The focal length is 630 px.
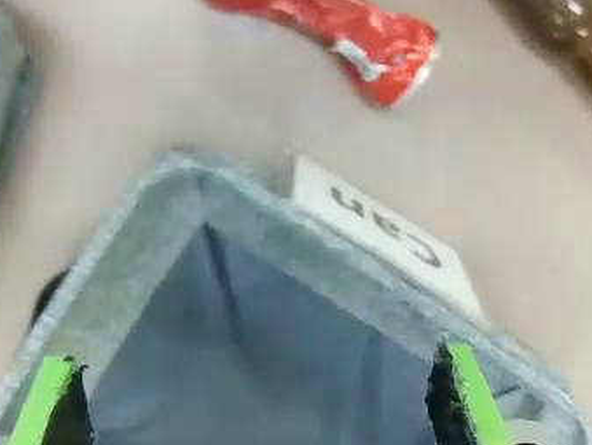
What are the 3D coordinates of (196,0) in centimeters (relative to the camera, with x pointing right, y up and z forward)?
(-5.2, 11.9, 32.6)

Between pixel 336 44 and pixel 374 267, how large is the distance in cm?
11.0

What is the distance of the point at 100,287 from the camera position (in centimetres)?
32.7

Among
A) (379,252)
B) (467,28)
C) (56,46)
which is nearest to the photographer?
(379,252)

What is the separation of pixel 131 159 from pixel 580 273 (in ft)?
0.938

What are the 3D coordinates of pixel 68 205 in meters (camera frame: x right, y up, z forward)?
(-0.123, 0.009, 0.330)

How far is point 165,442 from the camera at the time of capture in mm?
350

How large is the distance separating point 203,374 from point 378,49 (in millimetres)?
198

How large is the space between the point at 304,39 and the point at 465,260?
159mm

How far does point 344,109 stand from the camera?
0.347 meters

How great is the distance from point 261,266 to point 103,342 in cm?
9.7

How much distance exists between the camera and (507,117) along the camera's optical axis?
1.190ft

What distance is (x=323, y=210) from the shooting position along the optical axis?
285 mm

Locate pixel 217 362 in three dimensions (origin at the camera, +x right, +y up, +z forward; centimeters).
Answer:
(-4.3, -7.8, 34.8)

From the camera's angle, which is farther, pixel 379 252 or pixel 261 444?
pixel 261 444

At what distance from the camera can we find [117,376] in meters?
0.341

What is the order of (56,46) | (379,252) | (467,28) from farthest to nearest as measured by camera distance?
1. (467,28)
2. (56,46)
3. (379,252)

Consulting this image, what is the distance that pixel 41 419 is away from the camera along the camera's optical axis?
11.4 cm

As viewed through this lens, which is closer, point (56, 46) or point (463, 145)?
point (56, 46)

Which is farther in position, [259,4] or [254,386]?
[254,386]

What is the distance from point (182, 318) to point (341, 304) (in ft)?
0.289

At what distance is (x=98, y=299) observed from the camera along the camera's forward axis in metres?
0.328

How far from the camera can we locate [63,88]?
0.321 metres
